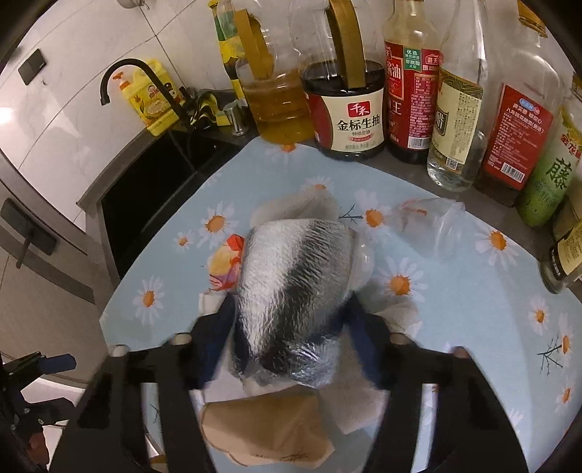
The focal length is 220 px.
What depth does the camera see the surface at x=326, y=190 at? I need it in inches. Reply in plain English.
Answer:
The surface at x=326, y=190 sits 9.9 inches from the camera.
Please compute the straight-line distance between the surface at x=279, y=405 and the silvery wrapper seen at x=294, y=276. I need it in inches. Reply in plain English.
Answer:
The distance separating the surface at x=279, y=405 and the silvery wrapper seen at x=294, y=276 is roughly 3.9 inches.
Would you say the surface at x=164, y=340 lies more than 5 inches from where the camera is? Return a boolean.
Answer:
True
Give me the direct distance from the surface at x=326, y=190 to the surface at x=196, y=179. I need it in inches. Reply in plain English.
Answer:
Taking depth into account, the surface at x=326, y=190 and the surface at x=196, y=179 are 21.9 inches apart.
Okay, the surface at x=279, y=405 versus the silvery wrapper seen at x=294, y=276: which one's closer to the camera? Reply in plain English.
Answer:
Of the silvery wrapper seen at x=294, y=276 and the surface at x=279, y=405, the one nearer the lens is the silvery wrapper seen at x=294, y=276.
